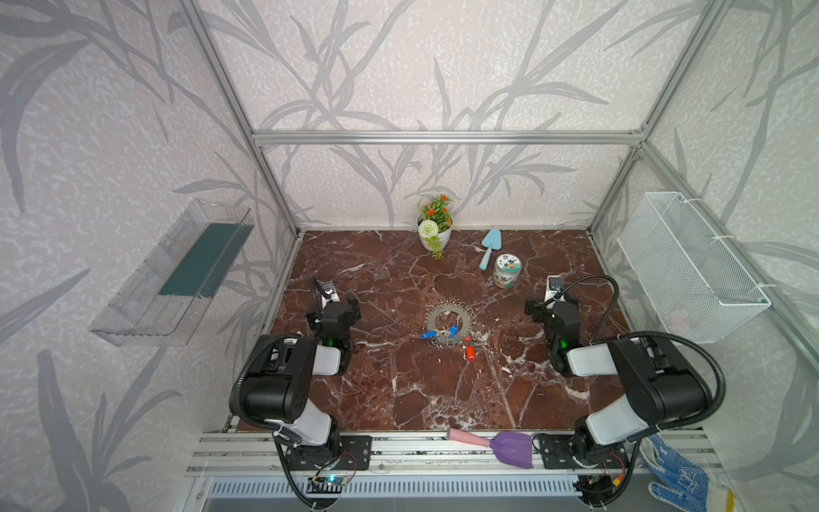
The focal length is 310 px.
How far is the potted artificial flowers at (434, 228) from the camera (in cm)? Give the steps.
Actual size ≈ 20.5 cm
Edges: (434, 199), (434, 258)
Size in pixels = 258 - 199 = 59 px
Distance = focal length × actual size / size in pixels = 310 × 20.5 / 59 = 107.7 cm
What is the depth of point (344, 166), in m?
1.072
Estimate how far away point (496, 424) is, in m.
0.795
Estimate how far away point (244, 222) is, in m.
0.762
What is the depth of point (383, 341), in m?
0.940
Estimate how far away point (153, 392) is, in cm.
65.3
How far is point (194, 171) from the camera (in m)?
0.765
